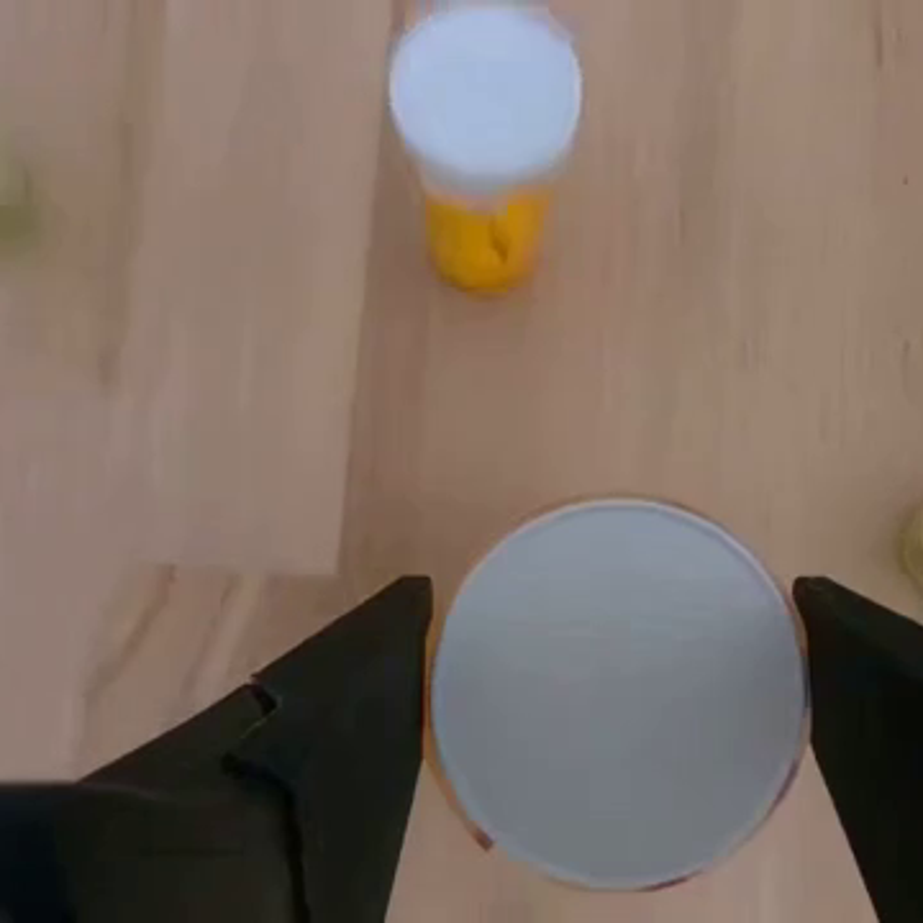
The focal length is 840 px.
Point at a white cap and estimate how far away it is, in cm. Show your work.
Position in the image: (483, 67)
Opposite edges: (390, 99), (580, 99)
Apparent span = 580 - 390 = 190 px
Actual span ~ 2.6 cm
Depth = focal length * actual span / apparent span = 840 * 2.6 / 190 = 11.5 cm
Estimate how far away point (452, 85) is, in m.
0.11
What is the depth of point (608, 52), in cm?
18.1
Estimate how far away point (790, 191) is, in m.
0.18
